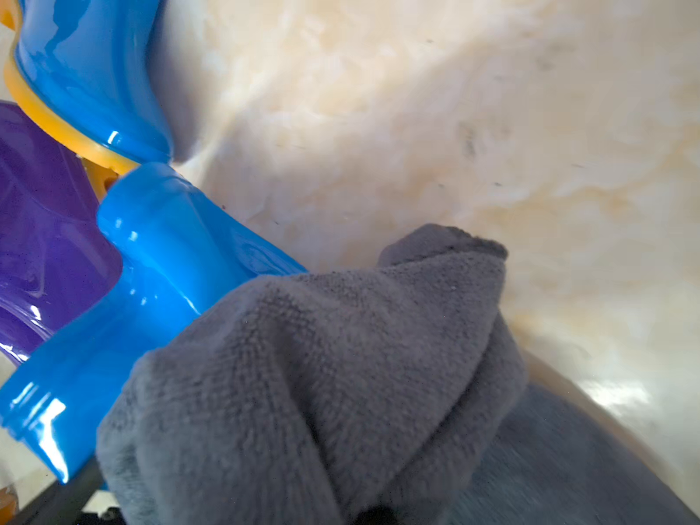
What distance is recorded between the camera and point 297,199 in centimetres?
18.3

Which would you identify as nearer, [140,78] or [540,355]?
[540,355]

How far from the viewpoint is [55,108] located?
14.3 centimetres

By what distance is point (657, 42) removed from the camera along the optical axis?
120 mm

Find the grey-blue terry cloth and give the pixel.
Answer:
[323, 364]

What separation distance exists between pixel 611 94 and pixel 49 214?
343 millimetres

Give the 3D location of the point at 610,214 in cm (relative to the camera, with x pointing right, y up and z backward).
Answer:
(10.6, 1.8, -13.0)

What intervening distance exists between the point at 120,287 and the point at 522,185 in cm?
19.6

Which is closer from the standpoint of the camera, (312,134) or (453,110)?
(453,110)

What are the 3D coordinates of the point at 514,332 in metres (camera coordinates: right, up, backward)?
(0.076, -0.030, -0.146)

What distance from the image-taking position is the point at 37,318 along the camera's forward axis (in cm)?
19.4

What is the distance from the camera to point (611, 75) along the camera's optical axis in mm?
126

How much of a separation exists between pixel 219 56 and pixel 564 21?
7.77 inches

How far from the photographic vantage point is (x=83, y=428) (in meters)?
0.125

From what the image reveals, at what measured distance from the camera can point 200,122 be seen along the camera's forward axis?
20.6 cm

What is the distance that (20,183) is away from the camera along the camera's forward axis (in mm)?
193

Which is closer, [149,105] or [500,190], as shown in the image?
[500,190]

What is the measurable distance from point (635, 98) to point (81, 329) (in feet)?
0.837
